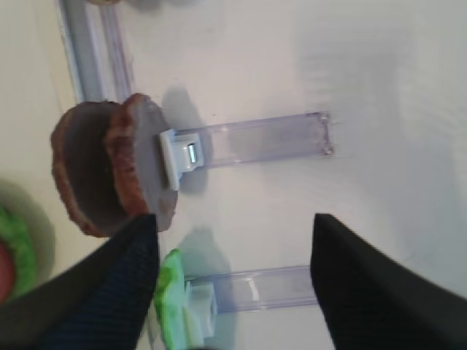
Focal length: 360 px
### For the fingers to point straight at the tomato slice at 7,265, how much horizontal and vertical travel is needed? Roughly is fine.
The sideways and vertical offset from the gripper's axis to the tomato slice at 7,265 is 18 cm to the left and 11 cm down.

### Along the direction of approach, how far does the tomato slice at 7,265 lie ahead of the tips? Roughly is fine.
Only counting the approach direction, the tomato slice at 7,265 is forward of the fingertip plane by 13 cm.

